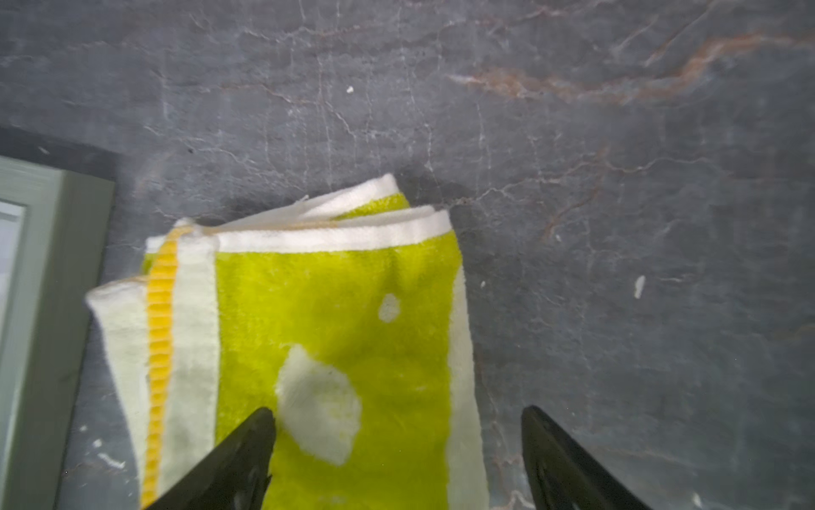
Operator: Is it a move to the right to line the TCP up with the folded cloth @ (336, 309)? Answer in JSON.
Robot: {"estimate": false}
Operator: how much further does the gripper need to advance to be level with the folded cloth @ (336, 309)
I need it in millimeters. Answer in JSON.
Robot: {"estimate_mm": 16}
